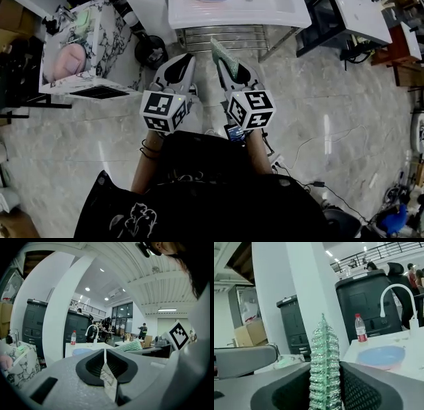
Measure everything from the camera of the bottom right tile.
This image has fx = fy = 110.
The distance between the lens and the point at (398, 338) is 2.0ft.
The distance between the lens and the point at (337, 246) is 18.0ft.
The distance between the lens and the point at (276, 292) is 4.7ft.
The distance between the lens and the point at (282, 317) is 4.3ft.
